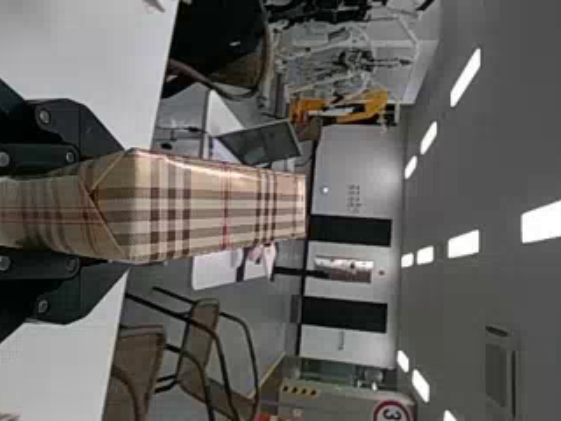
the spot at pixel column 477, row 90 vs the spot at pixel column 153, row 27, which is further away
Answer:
the spot at pixel column 477, row 90
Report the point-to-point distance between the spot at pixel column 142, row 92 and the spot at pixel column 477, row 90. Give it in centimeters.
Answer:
538 centimetres
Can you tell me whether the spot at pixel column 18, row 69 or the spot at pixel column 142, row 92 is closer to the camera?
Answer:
the spot at pixel column 18, row 69
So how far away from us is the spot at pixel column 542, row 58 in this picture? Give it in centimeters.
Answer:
329 centimetres
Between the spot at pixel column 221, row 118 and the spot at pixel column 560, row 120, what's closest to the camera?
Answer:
the spot at pixel column 221, row 118
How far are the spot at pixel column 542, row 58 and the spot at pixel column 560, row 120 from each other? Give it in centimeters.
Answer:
72 centimetres
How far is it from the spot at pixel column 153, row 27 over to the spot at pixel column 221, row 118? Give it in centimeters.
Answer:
65 centimetres
